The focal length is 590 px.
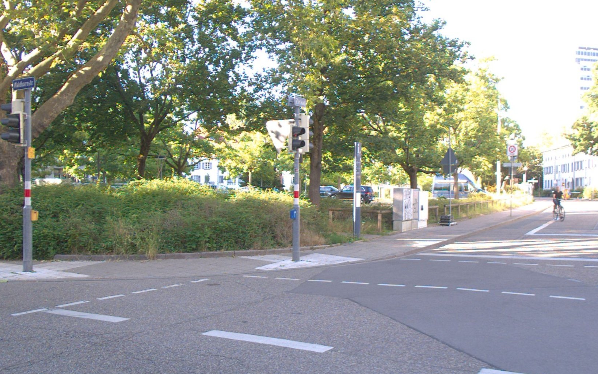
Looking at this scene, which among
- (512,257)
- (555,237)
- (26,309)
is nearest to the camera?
(26,309)

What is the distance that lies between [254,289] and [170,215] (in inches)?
186

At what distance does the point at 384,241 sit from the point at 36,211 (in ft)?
32.1

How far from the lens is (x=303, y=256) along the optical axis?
45.6 feet

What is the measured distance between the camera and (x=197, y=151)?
41571mm

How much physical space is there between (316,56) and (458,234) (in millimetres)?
7854

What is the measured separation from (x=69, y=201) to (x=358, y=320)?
9147 mm

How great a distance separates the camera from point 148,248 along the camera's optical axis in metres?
12.9

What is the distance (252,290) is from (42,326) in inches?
135

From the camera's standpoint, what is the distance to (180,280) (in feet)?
35.1

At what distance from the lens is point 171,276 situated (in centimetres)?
1112

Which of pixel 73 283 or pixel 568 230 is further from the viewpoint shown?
pixel 568 230

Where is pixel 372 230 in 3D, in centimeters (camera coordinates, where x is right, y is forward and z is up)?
(253, 2025, -141)

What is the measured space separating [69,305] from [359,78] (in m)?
15.9

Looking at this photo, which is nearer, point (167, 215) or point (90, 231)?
point (90, 231)

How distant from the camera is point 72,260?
12.5 metres

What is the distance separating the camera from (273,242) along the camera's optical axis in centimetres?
1438

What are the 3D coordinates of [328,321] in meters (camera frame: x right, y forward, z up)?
(0.37, 7.24, -1.58)

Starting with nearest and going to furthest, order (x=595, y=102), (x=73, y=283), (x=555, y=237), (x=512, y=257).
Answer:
(x=73, y=283) → (x=512, y=257) → (x=555, y=237) → (x=595, y=102)

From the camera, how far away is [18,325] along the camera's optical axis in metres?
6.94

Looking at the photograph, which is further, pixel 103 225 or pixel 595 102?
pixel 595 102

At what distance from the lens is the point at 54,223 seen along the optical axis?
12794 mm

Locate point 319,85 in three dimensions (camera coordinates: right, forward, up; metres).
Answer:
(0.70, 19.56, 3.21)
